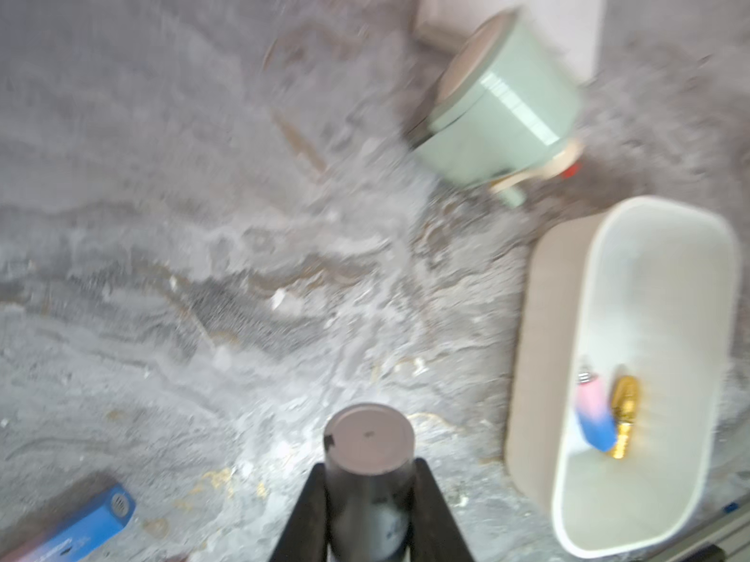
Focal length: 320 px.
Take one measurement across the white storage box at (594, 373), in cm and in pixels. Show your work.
Physical size ≈ 17.1 cm
Edge pixels: (514, 361), (720, 393)
Size in pixels = √((720 - 514)² + (393 - 361)²) = 208 px
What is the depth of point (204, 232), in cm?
19.3
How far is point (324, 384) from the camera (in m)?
0.225
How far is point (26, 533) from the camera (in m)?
0.181
